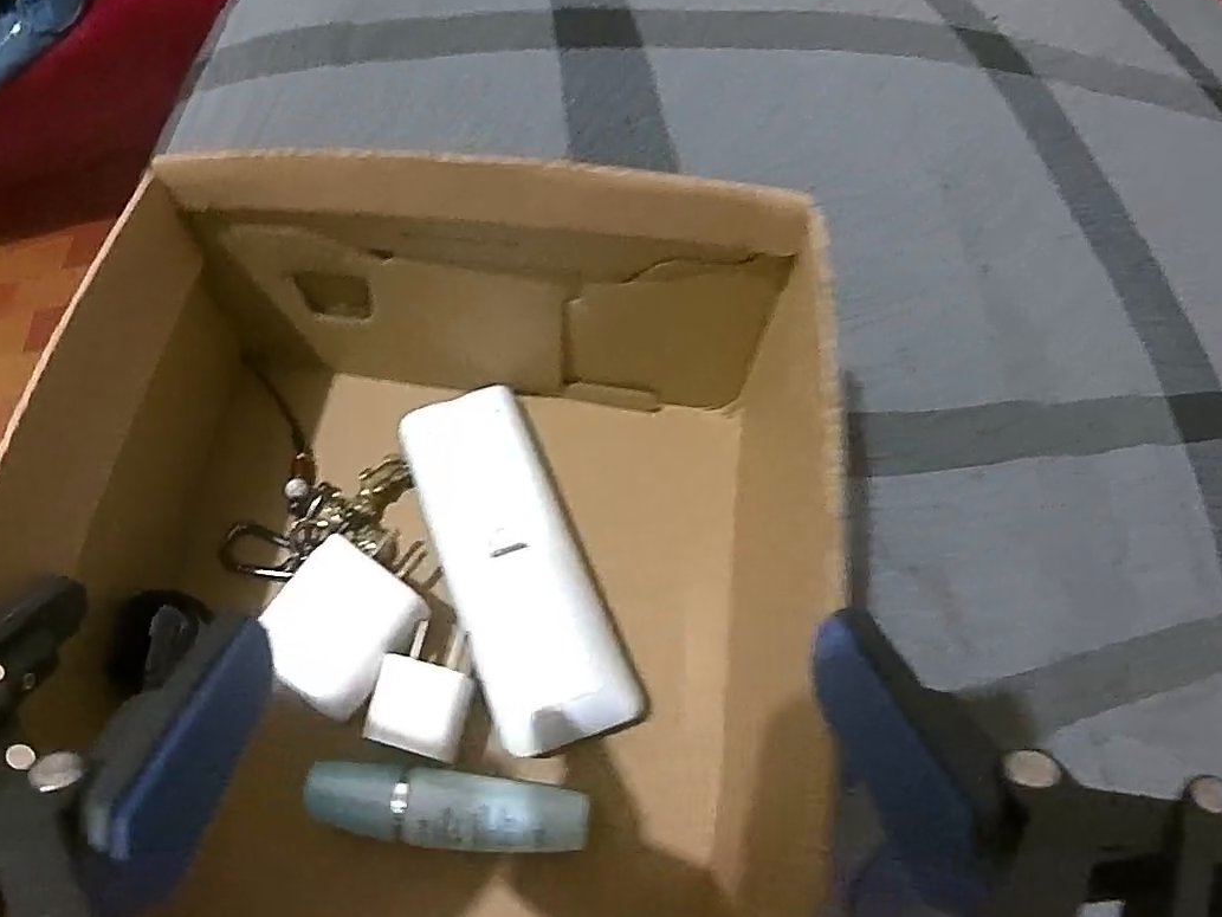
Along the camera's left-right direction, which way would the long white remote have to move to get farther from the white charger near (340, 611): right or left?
right
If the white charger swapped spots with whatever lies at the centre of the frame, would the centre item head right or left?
left
